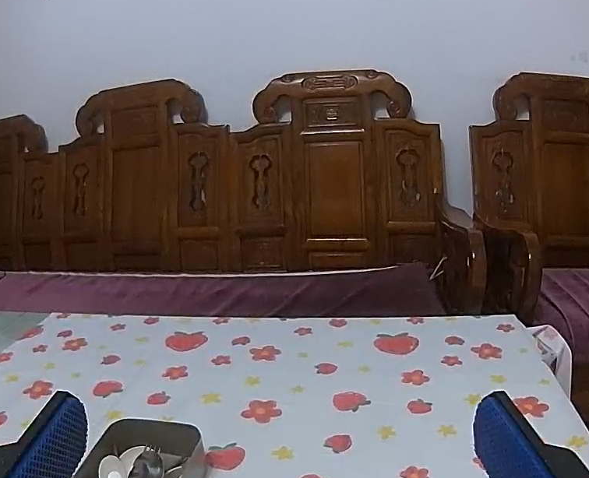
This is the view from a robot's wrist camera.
<question>Depth of the point at <327, 297> from the viewer in metres?</question>
<answer>1.31 m</answer>
<question>Depth estimate for the point at <339, 138>, please. (Unit: metres)</question>
<answer>1.56 m</answer>
<question>Distance of the point at <539, 223> from the lens in metres?</question>
<answer>1.46 m</answer>
<question>Range to the point at <543, 465> in metres?</question>
<answer>0.08 m</answer>
<question>Compute the depth of the point at <21, 165> in camera coordinates. (Unit: metres)</question>
<answer>1.74 m</answer>
<question>Which has more distance from the camera: the point at <269, 111> or the point at <554, 433>?</question>
<answer>The point at <269, 111></answer>
<question>For the log: distance between the point at <21, 165> and the point at <554, 433> in metres?</question>
<answer>1.99 m</answer>
